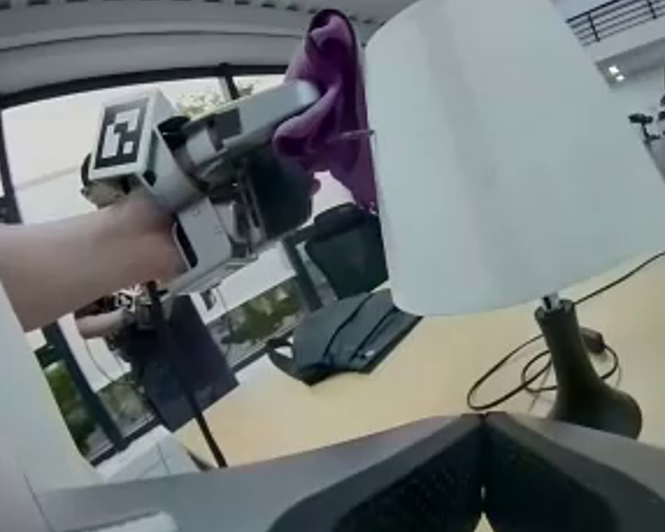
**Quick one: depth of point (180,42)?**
2397 millimeters

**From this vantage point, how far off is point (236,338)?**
2833 millimeters

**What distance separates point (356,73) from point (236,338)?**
2793 millimeters

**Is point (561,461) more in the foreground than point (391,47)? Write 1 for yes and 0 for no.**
1

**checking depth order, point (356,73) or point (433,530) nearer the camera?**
point (433,530)

